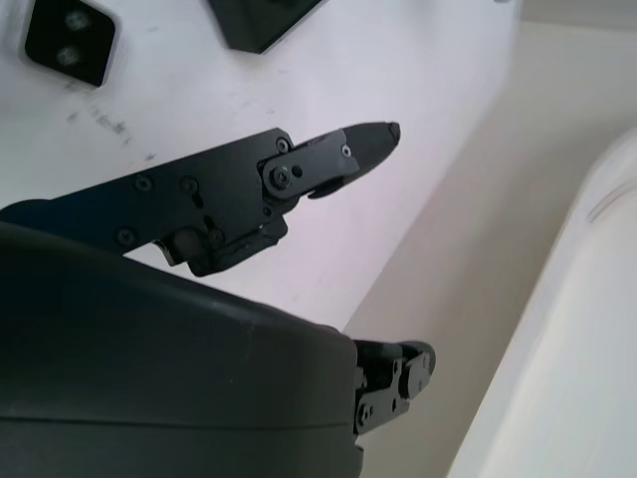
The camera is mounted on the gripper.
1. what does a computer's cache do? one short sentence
It keeps frequently used data close at hand so it can be accessed faster.
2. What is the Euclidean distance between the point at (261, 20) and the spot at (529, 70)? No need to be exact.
Roughly 785 mm
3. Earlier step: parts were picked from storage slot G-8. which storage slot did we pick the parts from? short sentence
The parts were picked from slot G-8.
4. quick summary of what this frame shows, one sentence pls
A black robotic gripper with jointed fingers is over a pale surface, with a white raised-edge object on the right and dark objects along the top.
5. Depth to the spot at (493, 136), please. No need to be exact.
Roughly 798 mm
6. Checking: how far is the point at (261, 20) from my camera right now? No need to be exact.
Roughly 253 mm
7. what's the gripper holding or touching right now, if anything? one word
Nothing
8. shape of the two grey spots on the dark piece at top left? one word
Round
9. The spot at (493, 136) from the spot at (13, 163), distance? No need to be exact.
Roughly 798 mm
